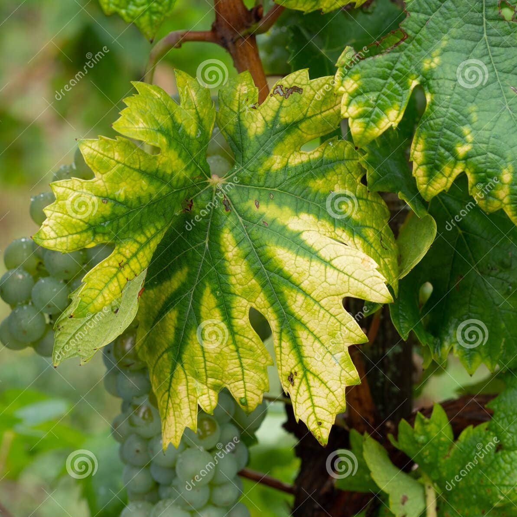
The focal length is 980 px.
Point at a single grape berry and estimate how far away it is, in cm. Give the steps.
Location: (64, 263)
Endpoints: (43, 263), (84, 263)
Apparent size = 84 - 43 = 41 px
True size ≈ 1.5 cm
Distance = focal length * true size / apparent size = 980 * 1.5 / 41 = 35.9 cm
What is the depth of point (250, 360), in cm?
32.4
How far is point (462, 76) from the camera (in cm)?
30.8
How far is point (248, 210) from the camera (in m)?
0.327
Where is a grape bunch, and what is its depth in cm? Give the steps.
Location: (42, 277)
Endpoints: (21, 348), (78, 150)
Apparent size = sqrt((78 - 21)^2 + (348 - 150)^2) = 206 px
True size ≈ 7.8 cm
Distance = focal length * true size / apparent size = 980 * 7.8 / 206 = 37.1 cm
